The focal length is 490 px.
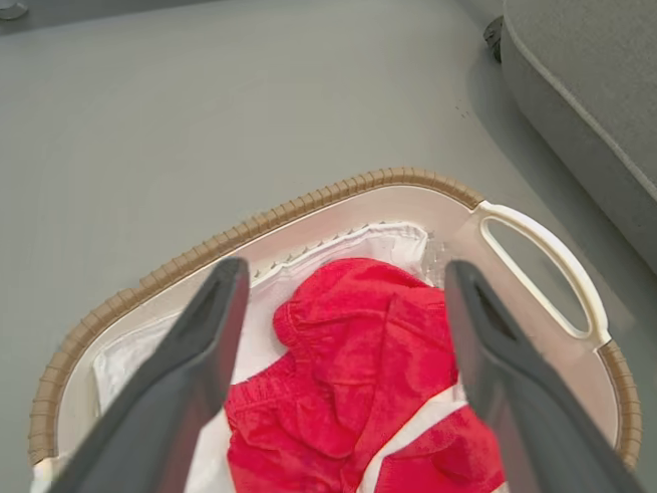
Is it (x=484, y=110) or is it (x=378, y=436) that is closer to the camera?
(x=378, y=436)

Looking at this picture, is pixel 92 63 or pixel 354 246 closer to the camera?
pixel 354 246

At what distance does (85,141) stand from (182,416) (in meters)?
0.47

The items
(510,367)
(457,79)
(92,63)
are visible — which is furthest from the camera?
(457,79)

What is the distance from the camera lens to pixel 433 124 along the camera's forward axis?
1.841ft

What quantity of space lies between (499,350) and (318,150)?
0.45 m

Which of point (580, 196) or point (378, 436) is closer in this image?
point (378, 436)

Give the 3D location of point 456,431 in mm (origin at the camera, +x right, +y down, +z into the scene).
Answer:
(73, 106, 280)

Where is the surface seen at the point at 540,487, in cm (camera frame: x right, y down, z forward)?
(2.8, 3.2, 6.4)

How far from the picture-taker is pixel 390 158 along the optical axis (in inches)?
20.68

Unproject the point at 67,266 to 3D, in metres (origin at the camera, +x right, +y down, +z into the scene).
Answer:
(-0.218, 0.017, 0.409)

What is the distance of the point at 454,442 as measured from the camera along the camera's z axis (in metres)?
0.28

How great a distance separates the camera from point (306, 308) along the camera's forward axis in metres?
0.33

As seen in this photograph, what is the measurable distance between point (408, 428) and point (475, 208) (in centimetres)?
14.7

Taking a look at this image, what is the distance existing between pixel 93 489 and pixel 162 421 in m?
0.01

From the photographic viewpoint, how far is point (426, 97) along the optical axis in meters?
0.58

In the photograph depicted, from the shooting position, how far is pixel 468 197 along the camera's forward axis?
0.33m

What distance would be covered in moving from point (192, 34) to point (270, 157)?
0.20m

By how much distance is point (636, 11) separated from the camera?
372 millimetres

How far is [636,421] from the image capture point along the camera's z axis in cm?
26.8

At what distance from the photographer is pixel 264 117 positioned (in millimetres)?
523

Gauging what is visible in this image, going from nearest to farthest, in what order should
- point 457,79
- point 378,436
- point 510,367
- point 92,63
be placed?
point 510,367
point 378,436
point 92,63
point 457,79

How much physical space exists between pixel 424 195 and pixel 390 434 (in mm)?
158
